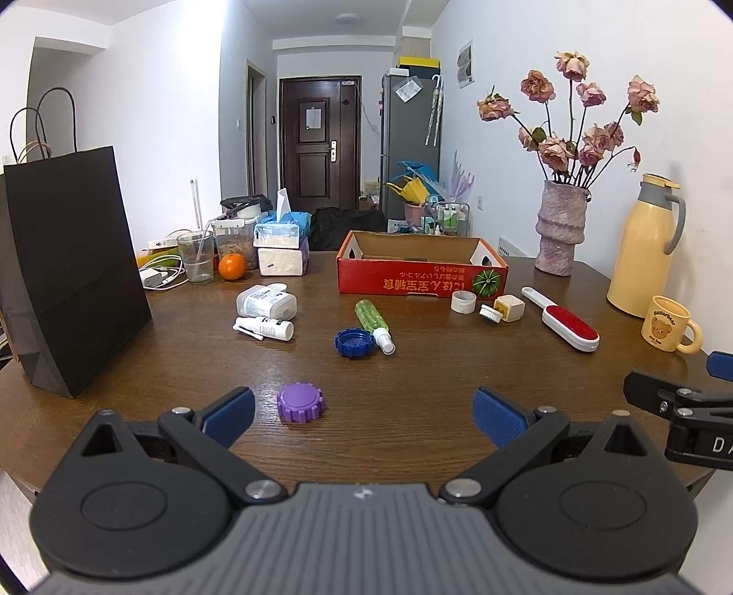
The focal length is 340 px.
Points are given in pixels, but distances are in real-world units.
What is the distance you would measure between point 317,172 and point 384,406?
480.1cm

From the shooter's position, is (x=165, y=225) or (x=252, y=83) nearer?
(x=165, y=225)

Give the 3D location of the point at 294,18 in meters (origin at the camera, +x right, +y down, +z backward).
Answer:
(-0.817, -3.324, -2.868)

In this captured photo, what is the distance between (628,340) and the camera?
1.639 feet

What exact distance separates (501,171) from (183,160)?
254.5cm

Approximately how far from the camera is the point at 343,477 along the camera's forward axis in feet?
0.95

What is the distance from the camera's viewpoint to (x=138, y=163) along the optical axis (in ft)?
8.11

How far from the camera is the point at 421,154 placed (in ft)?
9.97

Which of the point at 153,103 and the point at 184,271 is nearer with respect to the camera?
the point at 184,271

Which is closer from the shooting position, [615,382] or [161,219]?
[615,382]

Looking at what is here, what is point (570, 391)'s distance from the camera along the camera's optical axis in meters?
0.39

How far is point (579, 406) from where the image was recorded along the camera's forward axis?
14.25 inches

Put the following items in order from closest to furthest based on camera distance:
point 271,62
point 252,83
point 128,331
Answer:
point 128,331
point 252,83
point 271,62

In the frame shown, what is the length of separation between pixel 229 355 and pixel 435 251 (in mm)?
561

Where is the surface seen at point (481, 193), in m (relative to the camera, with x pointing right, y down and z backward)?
(0.746, -0.718, -2.022)

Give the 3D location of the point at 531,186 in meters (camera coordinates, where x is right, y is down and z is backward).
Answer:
(0.766, -0.548, -1.376)

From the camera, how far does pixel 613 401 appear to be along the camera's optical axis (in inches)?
14.23

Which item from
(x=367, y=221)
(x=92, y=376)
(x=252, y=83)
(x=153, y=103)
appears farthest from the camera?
(x=252, y=83)

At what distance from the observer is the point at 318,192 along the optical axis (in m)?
4.80

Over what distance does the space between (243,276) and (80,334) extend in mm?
407

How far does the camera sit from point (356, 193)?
4.82 meters

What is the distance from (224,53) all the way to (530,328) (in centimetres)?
317.3

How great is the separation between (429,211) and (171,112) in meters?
2.39
